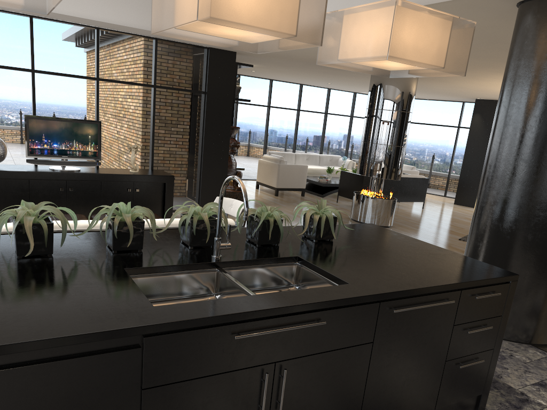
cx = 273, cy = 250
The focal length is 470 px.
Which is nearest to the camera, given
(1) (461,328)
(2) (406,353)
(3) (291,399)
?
(3) (291,399)

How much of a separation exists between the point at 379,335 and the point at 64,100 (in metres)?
6.47

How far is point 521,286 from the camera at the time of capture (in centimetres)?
366

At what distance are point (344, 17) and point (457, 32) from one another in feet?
1.80

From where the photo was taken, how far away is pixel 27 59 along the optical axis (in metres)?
6.51

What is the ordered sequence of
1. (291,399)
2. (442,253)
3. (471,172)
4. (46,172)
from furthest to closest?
1. (471,172)
2. (46,172)
3. (442,253)
4. (291,399)

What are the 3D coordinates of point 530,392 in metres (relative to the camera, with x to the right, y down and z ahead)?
(1.65, 0.91, 3.03)

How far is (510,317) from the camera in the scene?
12.3 ft

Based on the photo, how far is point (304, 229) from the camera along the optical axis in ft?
8.80

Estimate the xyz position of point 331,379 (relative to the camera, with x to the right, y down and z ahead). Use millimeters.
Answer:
(248, 555, 2017)

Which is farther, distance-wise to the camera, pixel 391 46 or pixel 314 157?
pixel 314 157

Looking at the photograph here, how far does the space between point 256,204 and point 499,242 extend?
6.48 m

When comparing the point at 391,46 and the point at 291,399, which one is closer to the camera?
the point at 291,399

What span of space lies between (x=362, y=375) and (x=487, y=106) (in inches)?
462

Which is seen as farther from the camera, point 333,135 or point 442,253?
point 333,135

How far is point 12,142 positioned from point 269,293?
20.7 feet

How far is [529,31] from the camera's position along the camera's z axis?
336 cm

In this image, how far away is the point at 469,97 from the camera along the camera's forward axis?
11.8 metres

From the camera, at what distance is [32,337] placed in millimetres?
1354

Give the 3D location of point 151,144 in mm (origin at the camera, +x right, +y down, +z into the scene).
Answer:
(-1970, -1715, 7644)

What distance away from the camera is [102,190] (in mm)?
6828

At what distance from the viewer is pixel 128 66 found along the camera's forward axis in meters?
7.19

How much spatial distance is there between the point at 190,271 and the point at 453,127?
1327 centimetres
